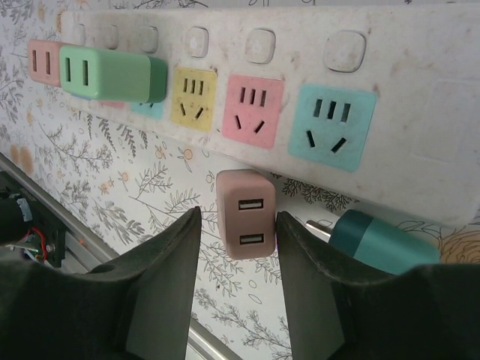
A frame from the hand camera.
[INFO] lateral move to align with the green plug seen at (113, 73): 6.5 cm to the left
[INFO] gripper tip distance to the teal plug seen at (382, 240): 6.8 cm
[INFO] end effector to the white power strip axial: 3.0 cm
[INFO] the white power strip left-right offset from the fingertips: 2.9 cm to the right
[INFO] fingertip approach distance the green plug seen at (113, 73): 5.8 cm
